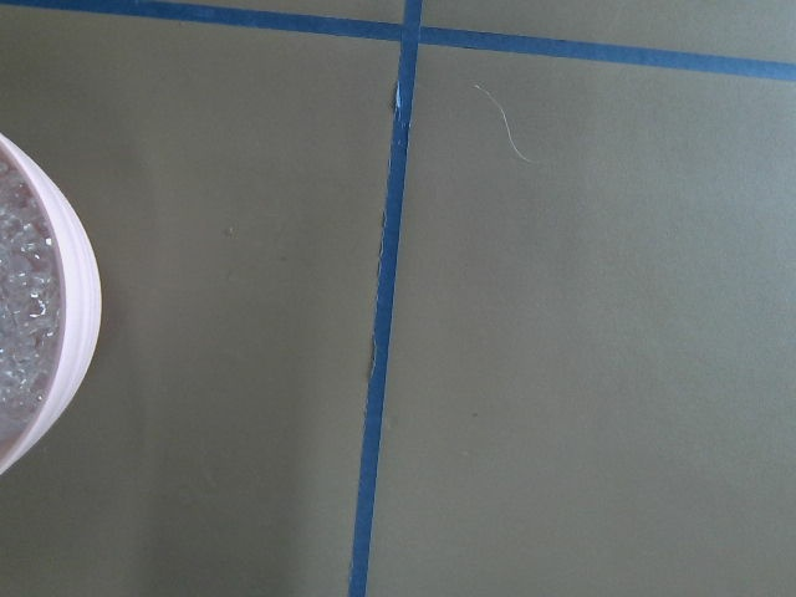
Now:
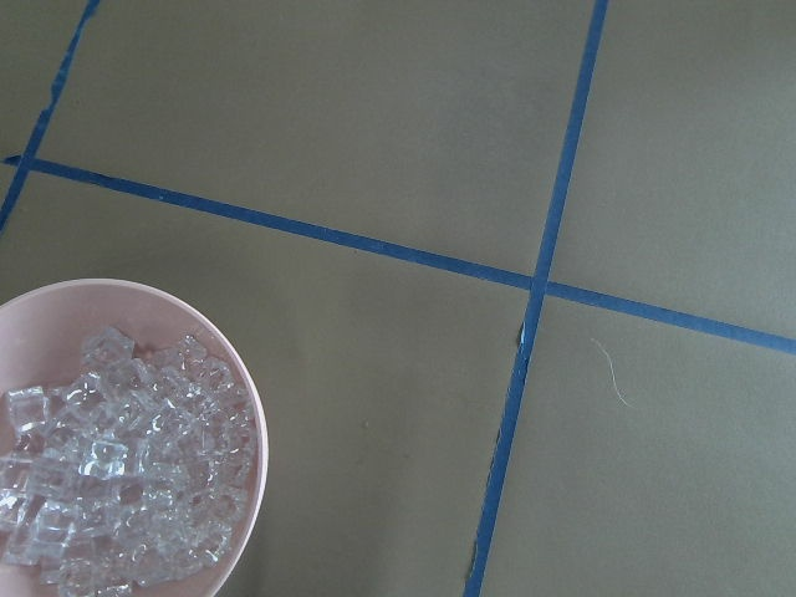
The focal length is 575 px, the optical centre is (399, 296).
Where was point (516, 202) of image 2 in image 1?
out of view
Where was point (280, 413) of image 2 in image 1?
[126, 233]
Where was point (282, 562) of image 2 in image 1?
[163, 394]
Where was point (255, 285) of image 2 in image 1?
[65, 85]
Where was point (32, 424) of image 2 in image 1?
out of view
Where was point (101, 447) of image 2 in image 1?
out of view
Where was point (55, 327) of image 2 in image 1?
out of view
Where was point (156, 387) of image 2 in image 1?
out of view
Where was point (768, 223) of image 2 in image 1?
out of view
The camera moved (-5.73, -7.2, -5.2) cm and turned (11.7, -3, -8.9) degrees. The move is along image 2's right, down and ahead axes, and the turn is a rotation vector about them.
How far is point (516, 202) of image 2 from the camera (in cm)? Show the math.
In image 1: out of view, so can't triangulate
Depth ≈ 42.9 cm
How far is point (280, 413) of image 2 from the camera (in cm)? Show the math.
In image 1: (126, 233)
Lens distortion: small
With the camera's turn undone = (126, 233) rotated by (-11.7, 3, 8.9) degrees = (168, 312)
Shift in x = 168 - 280 = -112 px
Pixels from centre = 168 - 399 = -231 px
Depth = (focal length × move right - pixels from centre × move ahead) / shift = (575 × (-5.73) - (-231) × (-5.2)) / (-112) = (-3294.75 - 1201.2) / (-112) = -4495.95 / (-112) = 40.1 cm
